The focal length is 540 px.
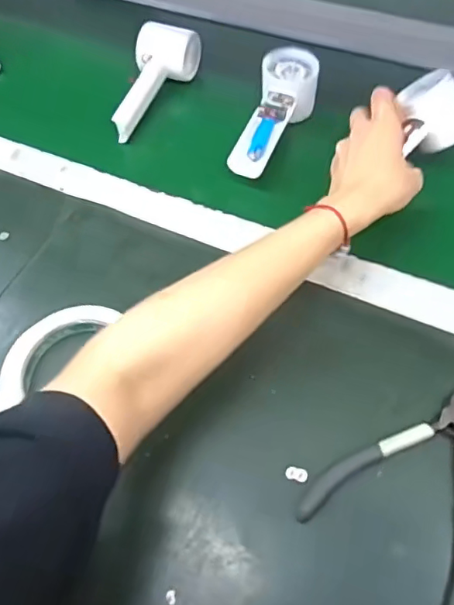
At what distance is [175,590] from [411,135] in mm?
396

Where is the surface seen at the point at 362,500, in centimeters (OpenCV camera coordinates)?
(8.7, 12.4, 36.4)

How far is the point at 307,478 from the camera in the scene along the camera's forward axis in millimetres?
373

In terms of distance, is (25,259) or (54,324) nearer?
(54,324)

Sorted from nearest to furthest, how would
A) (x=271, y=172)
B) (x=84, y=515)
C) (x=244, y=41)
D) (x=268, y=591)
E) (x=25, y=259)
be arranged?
(x=84, y=515)
(x=268, y=591)
(x=25, y=259)
(x=271, y=172)
(x=244, y=41)

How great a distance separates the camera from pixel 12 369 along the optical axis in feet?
1.318

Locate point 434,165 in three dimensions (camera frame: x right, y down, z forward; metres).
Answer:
(0.209, -0.139, 0.528)

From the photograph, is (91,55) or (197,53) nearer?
(197,53)

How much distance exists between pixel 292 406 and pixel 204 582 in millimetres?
121

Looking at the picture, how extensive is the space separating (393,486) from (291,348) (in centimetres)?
11.4

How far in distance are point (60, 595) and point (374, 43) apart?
2.142ft

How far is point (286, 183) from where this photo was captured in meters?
0.579

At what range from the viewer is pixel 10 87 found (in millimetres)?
777

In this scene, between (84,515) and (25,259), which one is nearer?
(84,515)

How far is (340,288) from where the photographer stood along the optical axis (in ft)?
1.437

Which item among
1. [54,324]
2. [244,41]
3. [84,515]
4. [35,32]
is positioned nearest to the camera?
[84,515]

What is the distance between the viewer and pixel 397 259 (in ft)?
1.661

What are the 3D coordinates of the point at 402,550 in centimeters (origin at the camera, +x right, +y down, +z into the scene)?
(10.6, 14.8, 34.9)

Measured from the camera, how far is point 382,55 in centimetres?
63.9

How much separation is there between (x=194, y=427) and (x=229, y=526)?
0.215 feet

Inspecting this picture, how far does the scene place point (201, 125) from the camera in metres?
0.587

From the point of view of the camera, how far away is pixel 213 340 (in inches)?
13.52

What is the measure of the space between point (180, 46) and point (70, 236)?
25.1 cm
